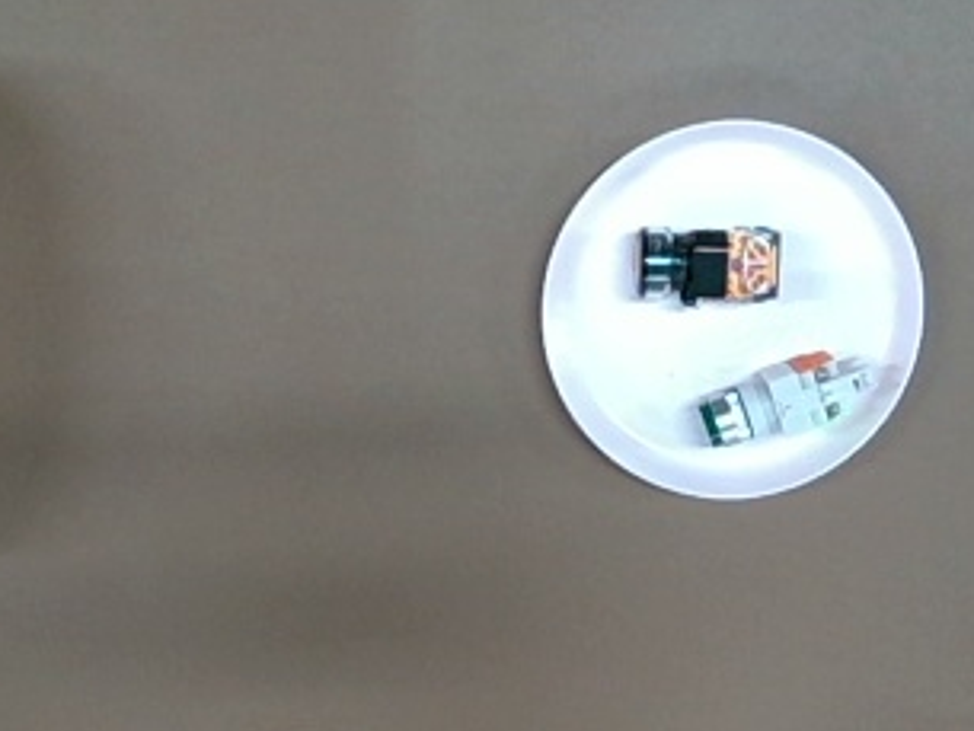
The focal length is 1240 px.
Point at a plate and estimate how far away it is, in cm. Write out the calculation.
Pixel: (633, 362)
Edge pixels: (541, 311), (921, 311)
Size in pixels = 921 - 541 = 380 px
Actual size ≈ 18.6 cm
Depth = focal length × actual size / size in pixels = 1240 × 18.6 / 380 = 60.7 cm
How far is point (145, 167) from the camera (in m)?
0.622
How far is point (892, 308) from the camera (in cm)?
60.7
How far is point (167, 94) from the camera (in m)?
0.615
